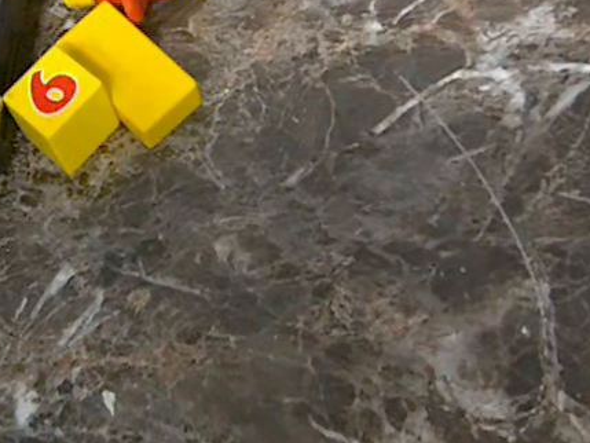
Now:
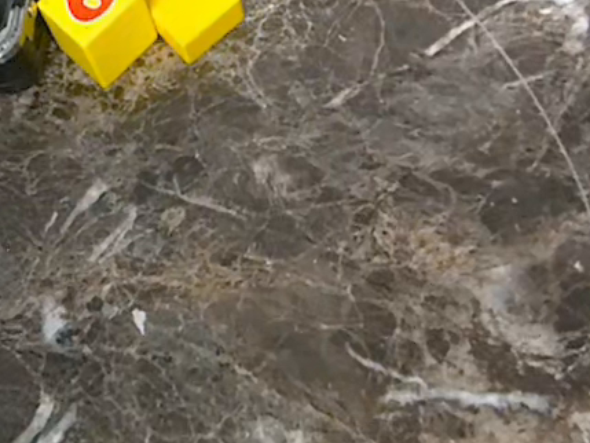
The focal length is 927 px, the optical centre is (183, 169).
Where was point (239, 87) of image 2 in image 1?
[199, 169]
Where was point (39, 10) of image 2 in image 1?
[4, 103]
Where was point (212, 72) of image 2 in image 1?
[172, 156]
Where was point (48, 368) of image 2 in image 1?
out of view
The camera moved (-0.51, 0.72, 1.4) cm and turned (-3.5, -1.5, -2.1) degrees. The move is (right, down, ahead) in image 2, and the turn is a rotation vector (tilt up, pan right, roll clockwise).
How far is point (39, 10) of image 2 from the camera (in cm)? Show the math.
In image 1: (4, 103)
Lens distortion: small, but non-square pixels can throw off triangulation
Depth ≈ 33.5 cm
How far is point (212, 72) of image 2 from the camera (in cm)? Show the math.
In image 1: (172, 156)
Lens distortion: small, but non-square pixels can throw off triangulation
Depth ≈ 34.1 cm
